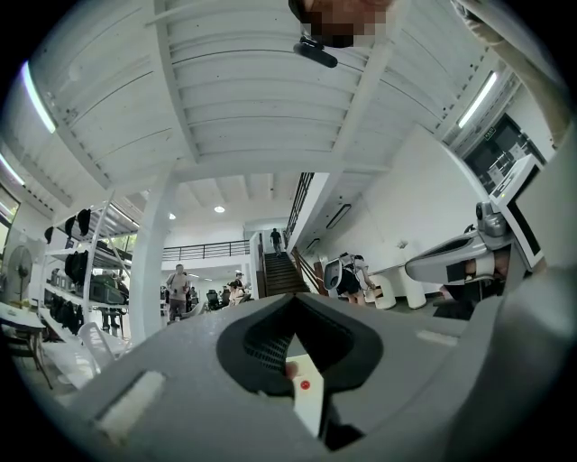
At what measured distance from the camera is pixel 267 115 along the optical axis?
1304mm

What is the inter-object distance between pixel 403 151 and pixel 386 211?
1205 millimetres

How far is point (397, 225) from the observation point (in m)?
2.192

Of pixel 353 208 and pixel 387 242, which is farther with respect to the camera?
pixel 353 208

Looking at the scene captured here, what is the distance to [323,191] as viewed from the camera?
2460 mm

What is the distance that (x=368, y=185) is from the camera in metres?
2.808

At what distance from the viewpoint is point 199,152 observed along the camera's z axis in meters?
1.510

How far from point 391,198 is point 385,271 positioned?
4.640 ft

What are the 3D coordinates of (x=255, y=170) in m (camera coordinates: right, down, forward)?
(-0.468, -0.774, 1.721)

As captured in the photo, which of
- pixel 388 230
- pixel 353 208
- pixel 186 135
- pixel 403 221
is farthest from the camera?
pixel 353 208

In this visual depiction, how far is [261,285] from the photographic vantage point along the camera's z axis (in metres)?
2.690

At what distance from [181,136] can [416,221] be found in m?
3.494

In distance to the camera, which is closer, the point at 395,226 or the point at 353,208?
the point at 395,226

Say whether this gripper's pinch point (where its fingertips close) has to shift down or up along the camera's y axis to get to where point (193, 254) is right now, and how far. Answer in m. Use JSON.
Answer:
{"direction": "down", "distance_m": 1.122}

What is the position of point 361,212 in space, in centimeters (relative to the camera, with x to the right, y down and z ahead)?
(179.5, -37.3, 315.8)

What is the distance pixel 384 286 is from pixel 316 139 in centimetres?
276.8

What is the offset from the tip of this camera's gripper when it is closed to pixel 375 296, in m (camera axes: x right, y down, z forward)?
(1.615, 1.266, 2.064)

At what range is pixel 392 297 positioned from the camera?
204.2cm

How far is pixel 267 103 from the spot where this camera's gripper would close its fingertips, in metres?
1.786

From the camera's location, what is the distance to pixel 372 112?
4.323ft

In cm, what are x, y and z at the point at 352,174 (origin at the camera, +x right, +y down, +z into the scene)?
(123.8, -104.5, 244.6)

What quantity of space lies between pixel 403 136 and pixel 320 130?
1541 mm

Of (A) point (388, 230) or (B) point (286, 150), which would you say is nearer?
(B) point (286, 150)

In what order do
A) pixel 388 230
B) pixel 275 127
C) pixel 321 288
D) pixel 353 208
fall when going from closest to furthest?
pixel 275 127 → pixel 388 230 → pixel 321 288 → pixel 353 208

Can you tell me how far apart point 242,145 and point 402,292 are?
3.752 metres

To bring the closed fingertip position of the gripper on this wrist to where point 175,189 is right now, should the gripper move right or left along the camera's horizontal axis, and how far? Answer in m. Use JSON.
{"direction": "left", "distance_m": 1.544}

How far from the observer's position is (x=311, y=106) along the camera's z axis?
1.255m
